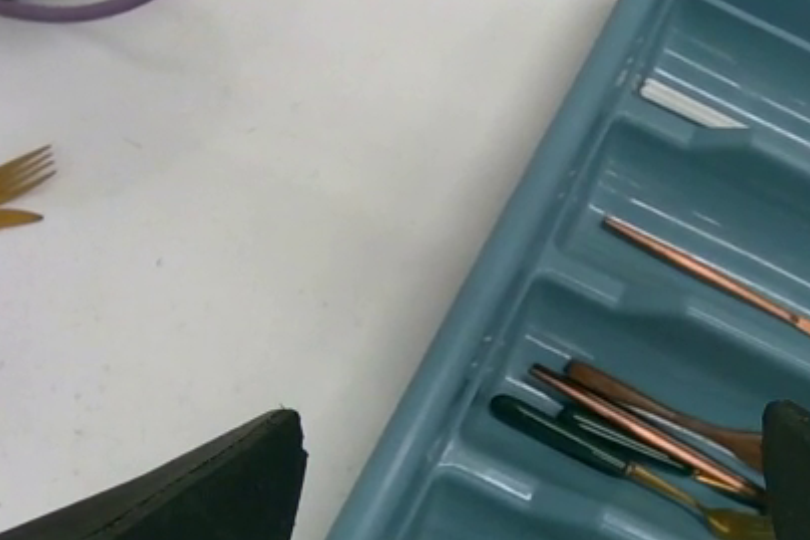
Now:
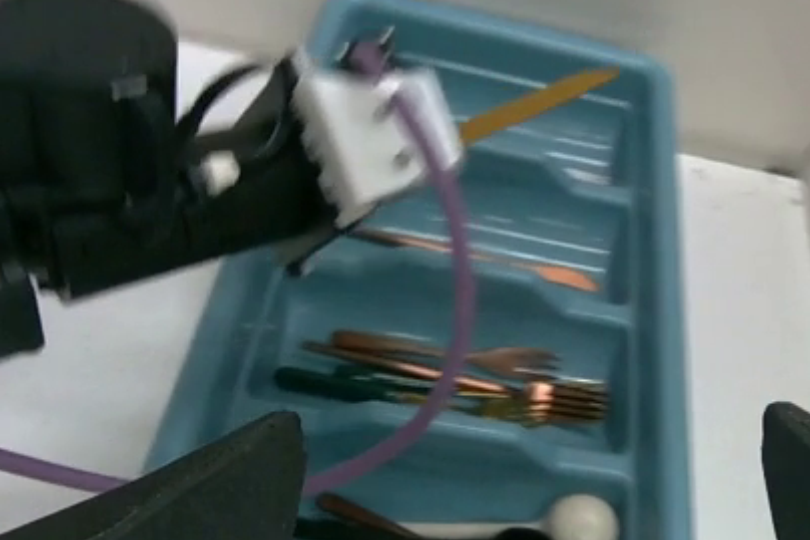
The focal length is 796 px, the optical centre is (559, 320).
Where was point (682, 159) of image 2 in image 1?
out of view
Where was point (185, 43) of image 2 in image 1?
out of view
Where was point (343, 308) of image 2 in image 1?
[588, 337]
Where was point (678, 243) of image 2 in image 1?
out of view
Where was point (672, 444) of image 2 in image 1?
out of view
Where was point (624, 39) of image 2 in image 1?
out of view
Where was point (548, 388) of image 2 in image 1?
hidden
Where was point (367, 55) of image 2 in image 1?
moved
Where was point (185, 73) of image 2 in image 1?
out of view
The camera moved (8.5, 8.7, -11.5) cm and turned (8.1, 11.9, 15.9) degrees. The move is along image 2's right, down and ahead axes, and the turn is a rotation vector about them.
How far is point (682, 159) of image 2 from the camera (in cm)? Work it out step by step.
Match in image 1: out of view, so can't triangulate
Depth ≈ 76.7 cm
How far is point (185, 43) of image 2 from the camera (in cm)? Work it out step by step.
Match in image 1: out of view, so can't triangulate
Depth ≈ 69.7 cm
